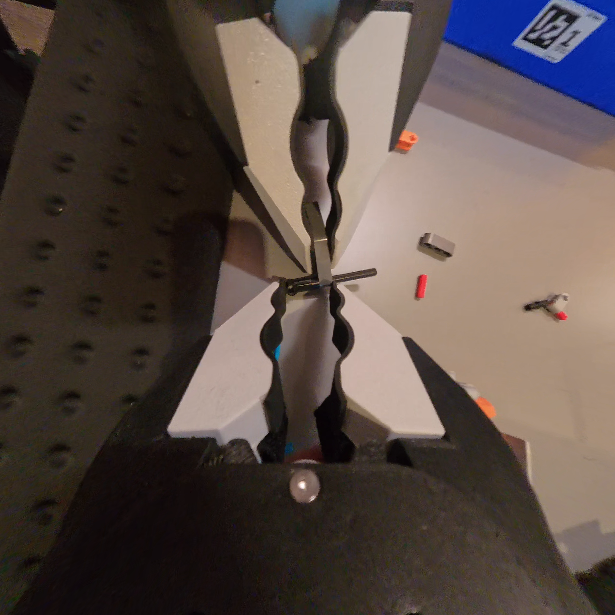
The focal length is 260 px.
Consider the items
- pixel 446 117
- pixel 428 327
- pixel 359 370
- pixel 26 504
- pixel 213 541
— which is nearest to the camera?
pixel 213 541

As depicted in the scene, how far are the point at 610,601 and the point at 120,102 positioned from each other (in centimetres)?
38.6

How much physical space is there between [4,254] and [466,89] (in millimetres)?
310

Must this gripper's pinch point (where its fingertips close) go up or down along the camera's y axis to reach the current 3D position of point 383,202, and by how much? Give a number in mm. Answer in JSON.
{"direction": "up", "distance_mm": 57}

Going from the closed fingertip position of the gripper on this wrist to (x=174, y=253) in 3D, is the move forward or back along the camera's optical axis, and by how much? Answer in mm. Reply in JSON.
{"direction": "back", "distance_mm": 23}

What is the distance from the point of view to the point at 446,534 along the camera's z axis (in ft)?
0.143

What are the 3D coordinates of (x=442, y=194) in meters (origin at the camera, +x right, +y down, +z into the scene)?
(0.098, -0.082, 0.187)

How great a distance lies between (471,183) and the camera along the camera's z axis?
0.634ft

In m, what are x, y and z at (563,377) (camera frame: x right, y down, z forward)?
(0.188, 0.052, 0.190)

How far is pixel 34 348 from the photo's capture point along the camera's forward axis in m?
0.113

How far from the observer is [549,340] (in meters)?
0.191

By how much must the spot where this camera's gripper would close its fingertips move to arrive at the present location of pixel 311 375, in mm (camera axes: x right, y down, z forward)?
(2, 56, 3)

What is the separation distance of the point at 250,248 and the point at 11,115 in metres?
0.178

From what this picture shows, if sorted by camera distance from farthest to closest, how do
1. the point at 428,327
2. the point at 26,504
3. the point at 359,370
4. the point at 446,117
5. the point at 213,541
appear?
the point at 446,117
the point at 428,327
the point at 26,504
the point at 359,370
the point at 213,541

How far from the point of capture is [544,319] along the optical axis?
0.192m

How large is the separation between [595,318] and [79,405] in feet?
1.112

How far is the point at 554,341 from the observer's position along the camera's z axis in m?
0.192

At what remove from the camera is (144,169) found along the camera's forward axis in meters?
0.130

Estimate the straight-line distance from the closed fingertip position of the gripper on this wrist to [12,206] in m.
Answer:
0.143

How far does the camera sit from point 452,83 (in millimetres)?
199

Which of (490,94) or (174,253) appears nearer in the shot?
(174,253)

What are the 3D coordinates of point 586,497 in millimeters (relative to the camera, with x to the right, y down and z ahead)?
(197, 135, 183)

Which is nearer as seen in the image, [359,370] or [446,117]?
[359,370]

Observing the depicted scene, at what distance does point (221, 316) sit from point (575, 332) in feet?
0.847

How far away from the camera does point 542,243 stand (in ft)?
0.655

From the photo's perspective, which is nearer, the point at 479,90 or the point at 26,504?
the point at 26,504

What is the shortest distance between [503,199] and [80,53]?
0.276 metres
